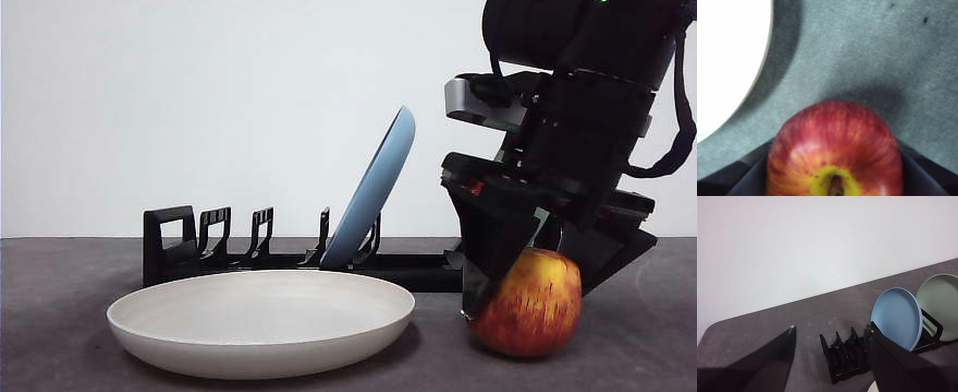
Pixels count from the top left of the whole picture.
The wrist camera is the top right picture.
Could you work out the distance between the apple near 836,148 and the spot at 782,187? The 3D distance between the apple near 836,148 and the spot at 782,187 comes to 28 millimeters.
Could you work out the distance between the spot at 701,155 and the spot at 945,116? The 3D distance between the spot at 701,155 and the spot at 945,116 comes to 185 millimeters.
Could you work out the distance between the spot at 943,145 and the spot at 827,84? The 3D distance between the spot at 943,145 and the spot at 827,84 comes to 91 millimeters.
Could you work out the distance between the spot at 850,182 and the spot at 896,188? The 3D distance between the spot at 850,182 and the spot at 896,188 comes to 20 millimeters.
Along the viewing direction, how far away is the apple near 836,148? From where the picture was taken, the apple near 836,148 is about 85 millimeters away.
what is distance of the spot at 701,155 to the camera Looking through the camera, the spot at 701,155 is about 173 millimeters away.
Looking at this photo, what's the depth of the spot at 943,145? From the viewpoint of this photo, the spot at 943,145 is 142 millimeters away.
